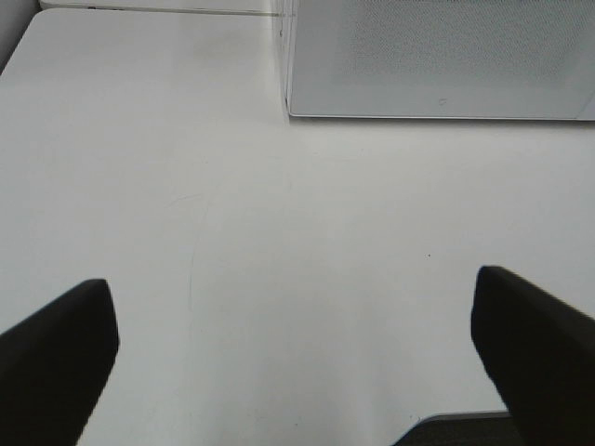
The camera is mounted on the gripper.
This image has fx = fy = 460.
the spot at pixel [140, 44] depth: 0.634 metres
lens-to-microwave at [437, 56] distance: 0.486 metres
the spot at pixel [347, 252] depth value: 0.429 metres
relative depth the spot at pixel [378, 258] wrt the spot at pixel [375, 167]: -0.078 metres
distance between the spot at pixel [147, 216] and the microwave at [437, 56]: 0.339 metres
